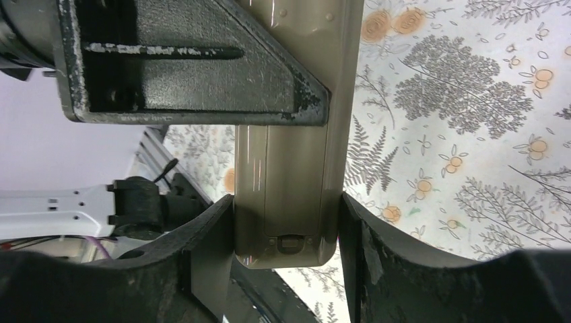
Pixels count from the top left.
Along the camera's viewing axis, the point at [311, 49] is 106 mm out.
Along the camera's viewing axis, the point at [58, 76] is 92 mm out.
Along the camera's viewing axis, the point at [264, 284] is 405 mm out.
